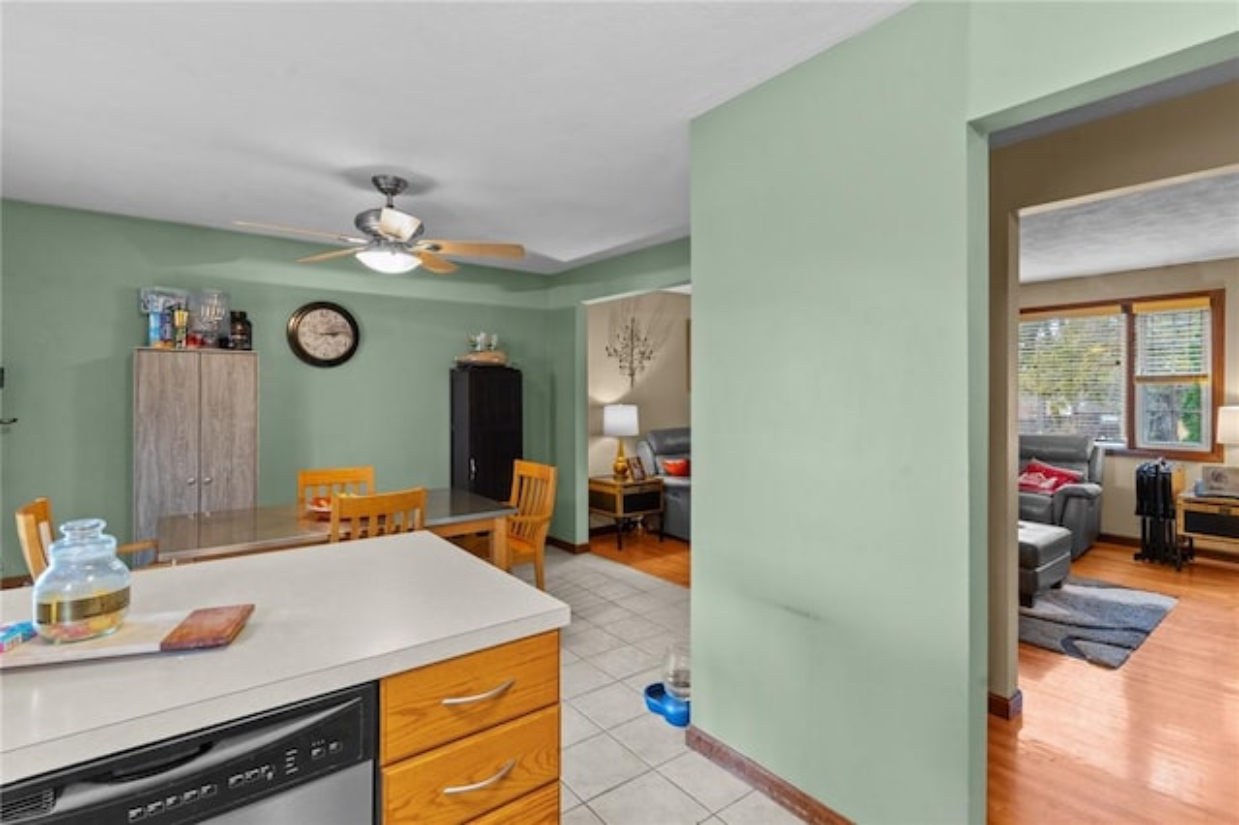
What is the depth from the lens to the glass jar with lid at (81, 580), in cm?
105.8
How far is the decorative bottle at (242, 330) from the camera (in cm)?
399.6
